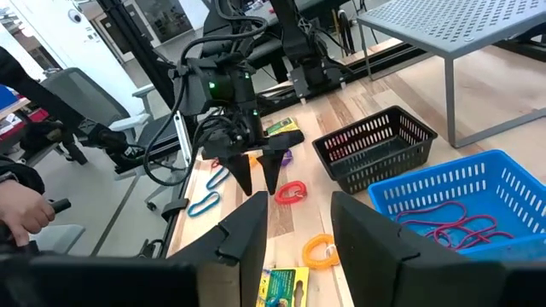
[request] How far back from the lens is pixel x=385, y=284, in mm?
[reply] About 64 mm
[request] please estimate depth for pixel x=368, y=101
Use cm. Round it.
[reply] About 61 cm
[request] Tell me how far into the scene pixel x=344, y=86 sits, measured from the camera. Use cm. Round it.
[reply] About 70 cm
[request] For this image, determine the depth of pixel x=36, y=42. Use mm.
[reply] About 3396 mm
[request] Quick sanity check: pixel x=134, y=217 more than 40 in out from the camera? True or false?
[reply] True
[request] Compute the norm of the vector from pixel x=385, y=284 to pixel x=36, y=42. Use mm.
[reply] About 4680 mm
